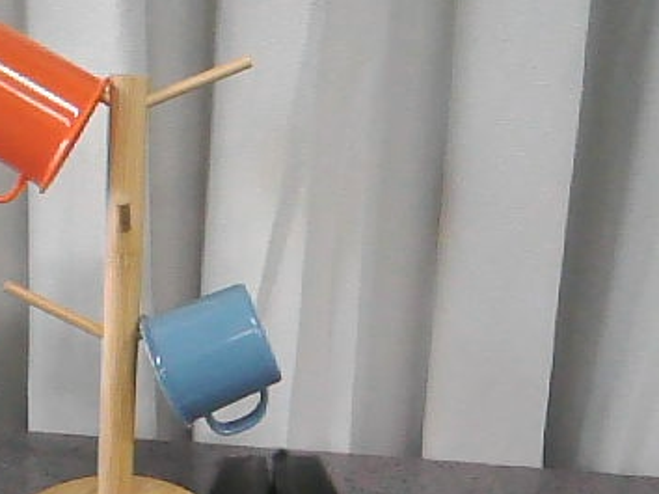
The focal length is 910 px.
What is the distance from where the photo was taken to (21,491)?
24.23 inches

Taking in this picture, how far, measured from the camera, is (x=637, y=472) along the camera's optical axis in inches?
29.32

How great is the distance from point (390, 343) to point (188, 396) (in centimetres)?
23.9

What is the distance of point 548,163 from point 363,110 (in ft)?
0.446

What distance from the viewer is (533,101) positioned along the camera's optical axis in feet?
2.173

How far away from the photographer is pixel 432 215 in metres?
0.707

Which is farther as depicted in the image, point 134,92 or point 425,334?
point 425,334

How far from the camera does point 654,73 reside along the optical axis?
672 mm

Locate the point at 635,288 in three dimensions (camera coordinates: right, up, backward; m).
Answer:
(0.228, -0.031, -0.706)

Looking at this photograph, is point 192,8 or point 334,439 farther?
point 334,439

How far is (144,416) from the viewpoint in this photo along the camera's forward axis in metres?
0.718

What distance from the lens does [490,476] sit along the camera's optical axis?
0.710 m

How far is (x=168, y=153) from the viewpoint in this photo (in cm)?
69.7

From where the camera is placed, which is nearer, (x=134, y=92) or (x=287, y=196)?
(x=134, y=92)

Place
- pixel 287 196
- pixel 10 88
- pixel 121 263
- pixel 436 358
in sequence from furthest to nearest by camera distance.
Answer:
pixel 436 358
pixel 287 196
pixel 121 263
pixel 10 88

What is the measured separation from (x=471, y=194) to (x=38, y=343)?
0.354 m

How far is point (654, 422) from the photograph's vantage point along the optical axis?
73.1cm

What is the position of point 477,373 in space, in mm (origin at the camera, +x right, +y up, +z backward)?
(114, -98, -716)

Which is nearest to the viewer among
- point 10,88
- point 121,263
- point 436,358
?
point 10,88

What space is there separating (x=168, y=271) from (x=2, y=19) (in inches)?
8.73

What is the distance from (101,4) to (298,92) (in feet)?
0.495

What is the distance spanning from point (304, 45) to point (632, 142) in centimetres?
24.7

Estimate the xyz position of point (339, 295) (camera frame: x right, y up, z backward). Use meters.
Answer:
(0.008, -0.037, -0.702)
